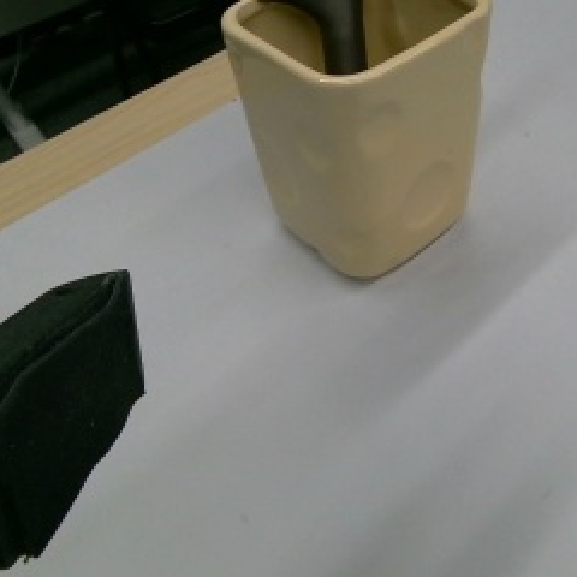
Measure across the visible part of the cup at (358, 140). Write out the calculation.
True span ≈ 9.5 cm
Edges: (253, 140), (474, 140)
Span in pixels = 474 - 253 = 221 px
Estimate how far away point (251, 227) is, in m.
0.282
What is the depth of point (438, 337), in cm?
23.2
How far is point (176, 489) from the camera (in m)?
0.201
